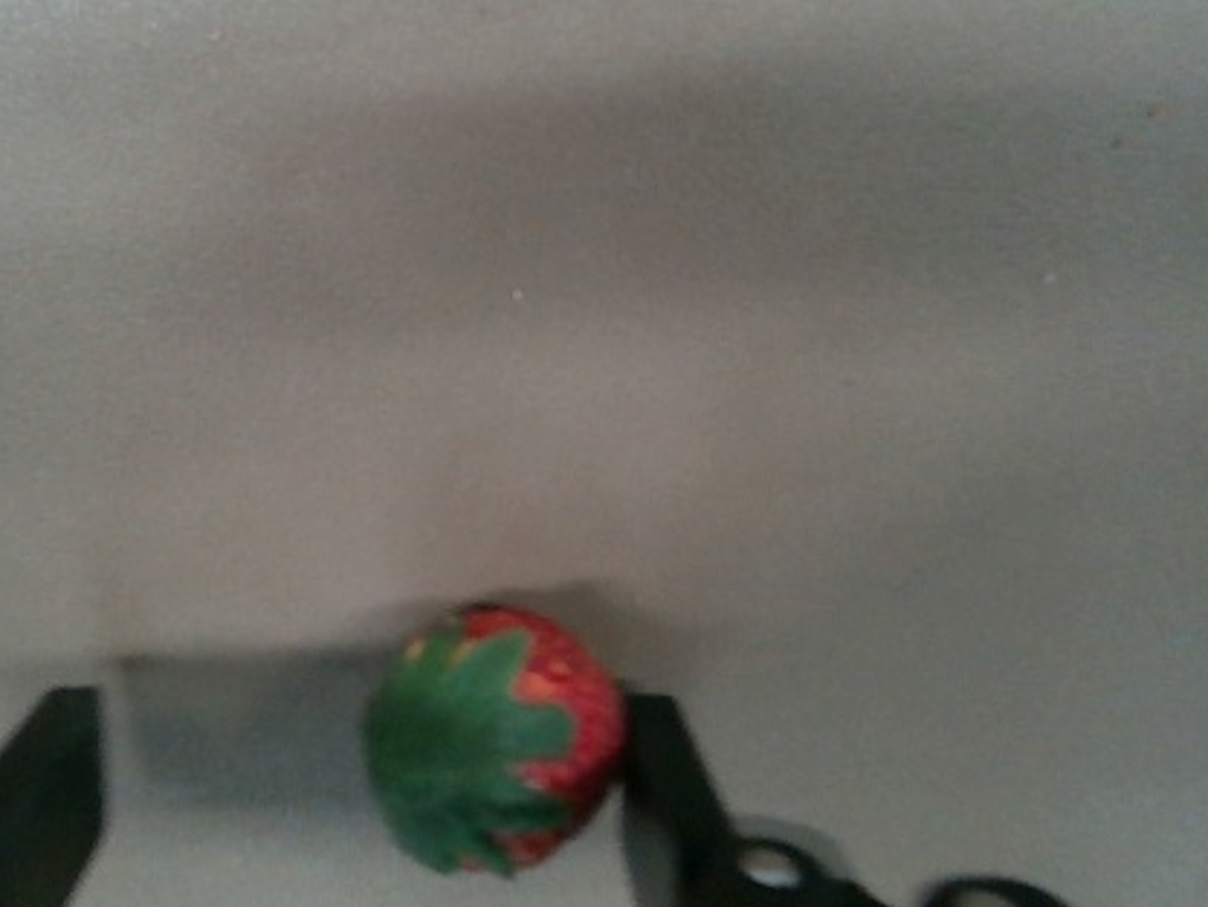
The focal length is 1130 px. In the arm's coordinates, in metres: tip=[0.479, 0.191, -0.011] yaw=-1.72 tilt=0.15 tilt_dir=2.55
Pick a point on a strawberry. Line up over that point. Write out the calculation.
Strawberry: at (491, 731)
Spot straight below the gripper: (370, 737)
Gap right in the image ~ 0.018 m
Gap up in the image ~ 0.019 m
Image right, in the arm's axes = (cos(yaw), sin(yaw)) = (cos(-1.72), sin(-1.72)) = (-0.149, -0.989)
Image up, in the arm's axes = (-sin(yaw), cos(yaw)) = (0.989, -0.149)
Move = gap right * image right + gap up * image up = 0.018 * (-0.149, -0.989) + 0.019 * (0.989, -0.149) = (0.016, -0.021) m
Target = tip + move = (0.479, 0.191) + (0.016, -0.021) = (0.495, 0.170) m
Distance to move = sqrt(0.016**2 + (-0.021)**2) = 0.026 m
Already lined up (within 0.02 m)? 0.026 >= 0.02, so no
